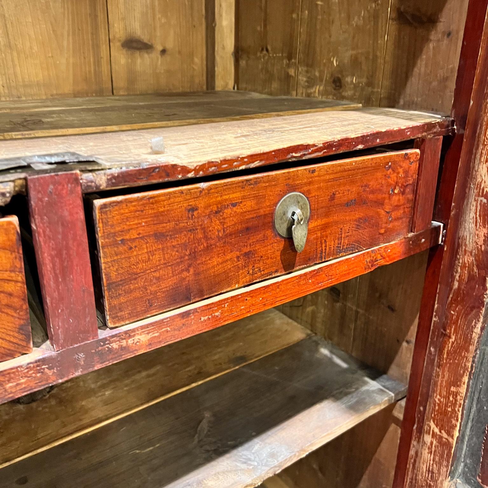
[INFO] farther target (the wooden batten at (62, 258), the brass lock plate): the brass lock plate
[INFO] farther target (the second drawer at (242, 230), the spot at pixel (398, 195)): the spot at pixel (398, 195)
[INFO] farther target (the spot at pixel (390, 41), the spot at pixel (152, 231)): the spot at pixel (390, 41)
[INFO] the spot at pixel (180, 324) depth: 79.4 cm
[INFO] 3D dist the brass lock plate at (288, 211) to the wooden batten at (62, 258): 27.3 cm
